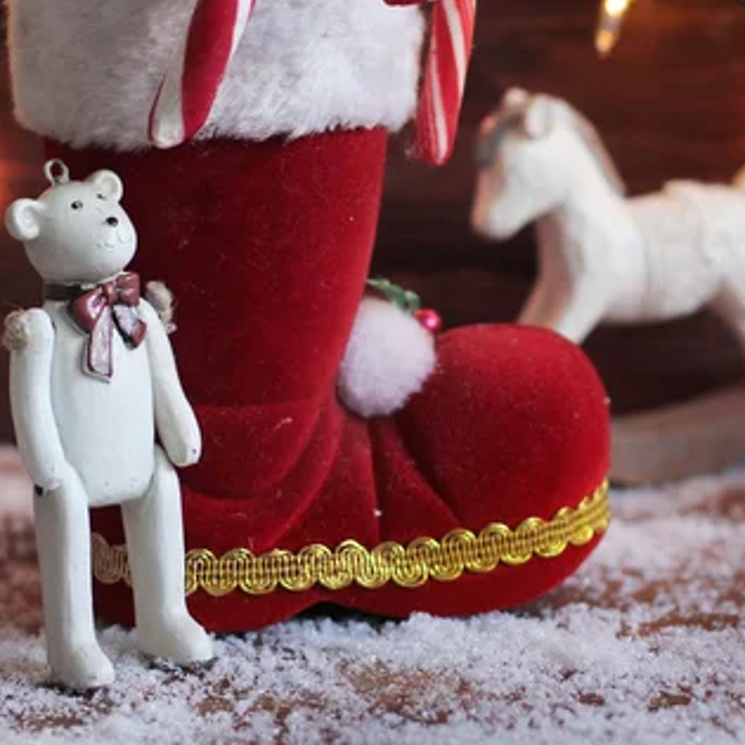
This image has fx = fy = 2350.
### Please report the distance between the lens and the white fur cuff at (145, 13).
The white fur cuff at (145, 13) sits about 0.564 m away.

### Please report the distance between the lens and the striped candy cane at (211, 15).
The striped candy cane at (211, 15) sits about 0.545 m away.

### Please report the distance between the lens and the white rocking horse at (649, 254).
The white rocking horse at (649, 254) sits about 0.745 m away.

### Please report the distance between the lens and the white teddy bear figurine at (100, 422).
The white teddy bear figurine at (100, 422) sits about 0.559 m away.

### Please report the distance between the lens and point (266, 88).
Point (266, 88) sits about 0.570 m away.

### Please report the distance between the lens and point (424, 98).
Point (424, 98) sits about 0.621 m away.

